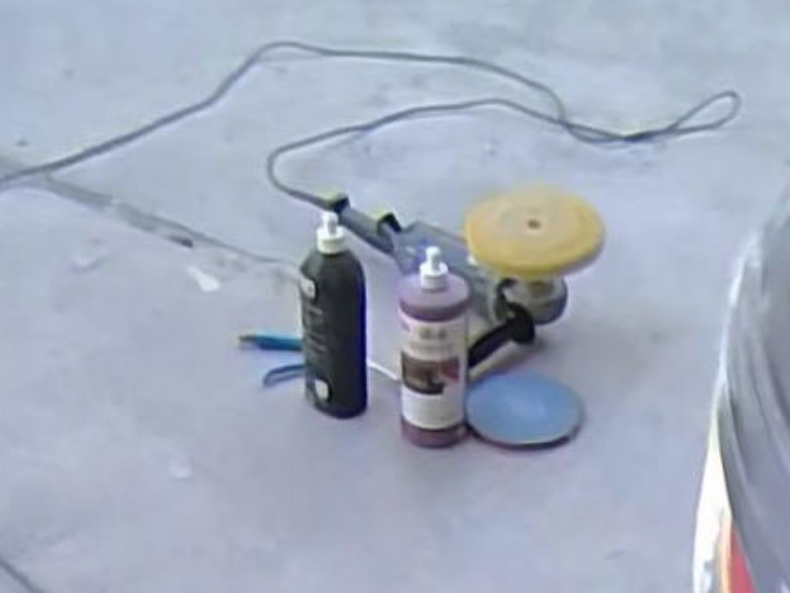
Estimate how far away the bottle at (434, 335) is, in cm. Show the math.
Opposite edges: (434, 247), (434, 447)
True size ~ 23.3 cm
Size in pixels = 447 - 247 = 200 px
Focal length ~ 1230 px
Distance from the camera = focal length * true size / size in pixels = 1230 * 23.3 / 200 = 143.3 cm
